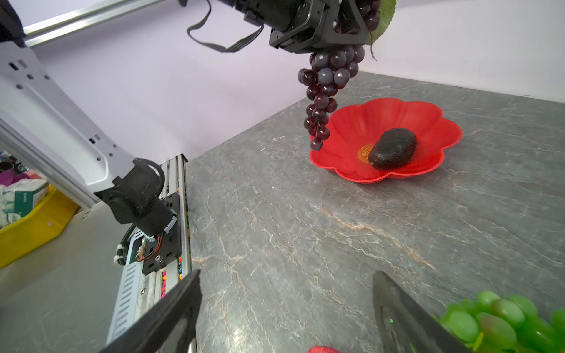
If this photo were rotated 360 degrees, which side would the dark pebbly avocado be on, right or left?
right

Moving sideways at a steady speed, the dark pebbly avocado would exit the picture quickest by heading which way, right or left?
right

